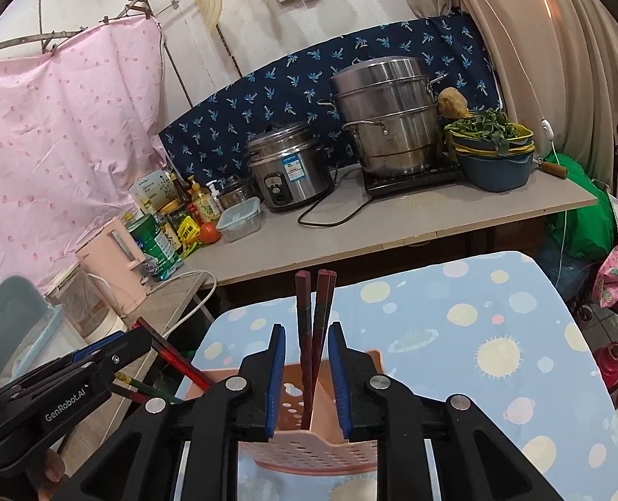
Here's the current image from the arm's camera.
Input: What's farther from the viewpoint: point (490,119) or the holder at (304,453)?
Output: Point (490,119)
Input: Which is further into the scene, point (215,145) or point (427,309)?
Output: Point (215,145)
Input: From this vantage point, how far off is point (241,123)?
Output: 99.4 cm
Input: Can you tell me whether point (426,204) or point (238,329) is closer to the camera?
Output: Point (238,329)
